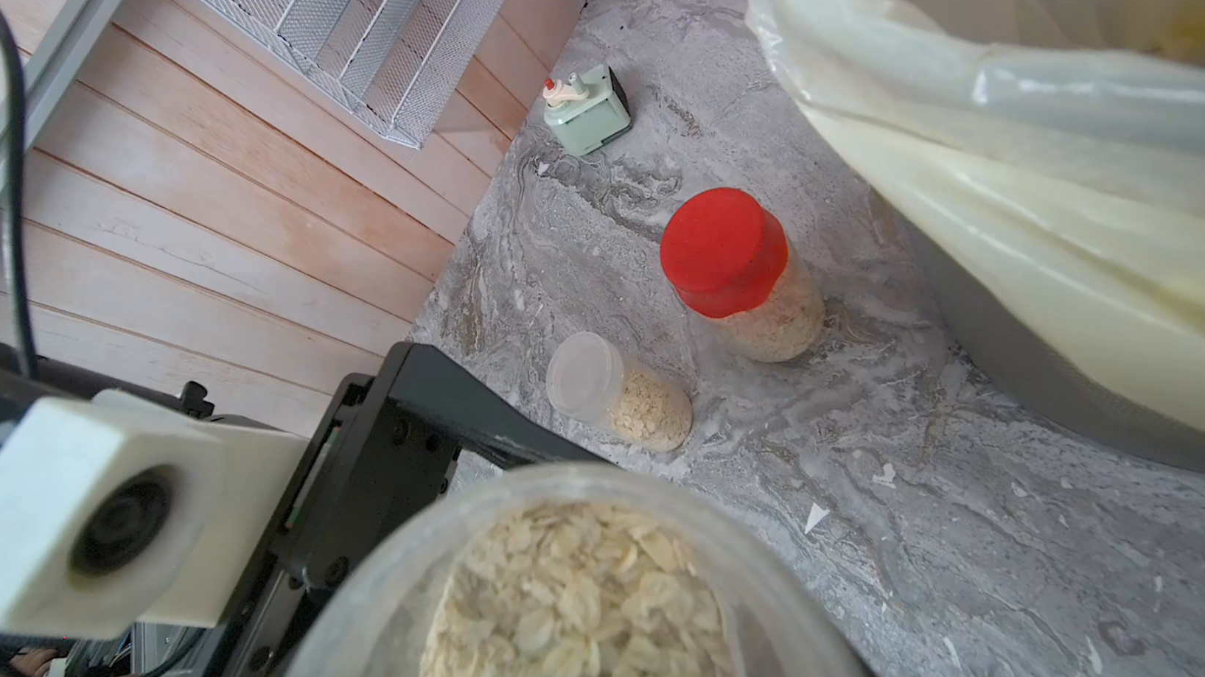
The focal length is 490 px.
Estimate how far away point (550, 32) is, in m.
0.782
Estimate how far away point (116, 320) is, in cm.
57.1
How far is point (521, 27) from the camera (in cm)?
75.5
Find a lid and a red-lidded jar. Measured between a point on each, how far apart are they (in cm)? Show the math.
Lid: at (588, 367), depth ≈ 32.6 cm
Red-lidded jar: at (735, 272), depth ≈ 27.1 cm
Offset across the image ≈ 9.8 cm
Depth offset = 32.6 - 27.1 = 5.5 cm
Total distance = √(offset across the image² + depth offset²) = √(9.8² + 5.5²) = 11.2 cm
